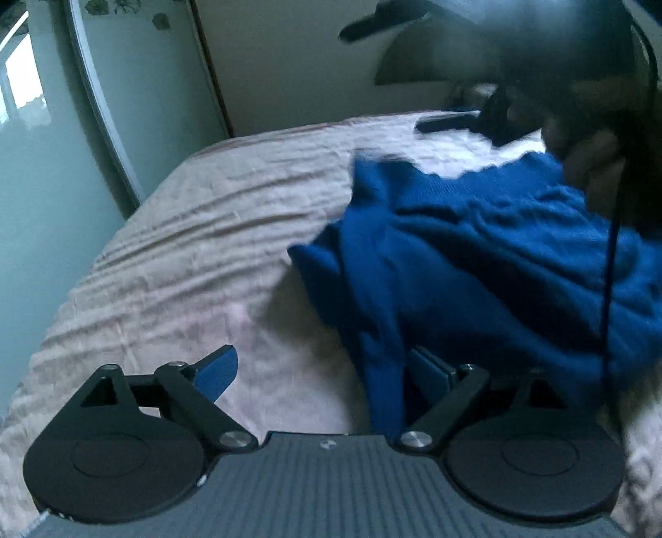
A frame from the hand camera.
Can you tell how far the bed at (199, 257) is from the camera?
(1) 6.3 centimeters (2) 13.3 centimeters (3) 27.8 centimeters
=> 3
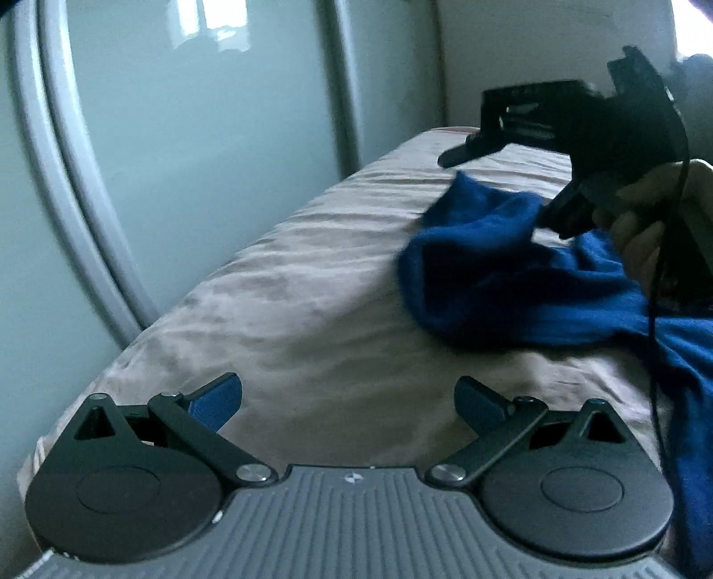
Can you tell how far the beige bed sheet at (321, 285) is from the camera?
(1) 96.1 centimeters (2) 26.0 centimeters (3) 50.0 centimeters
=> 2
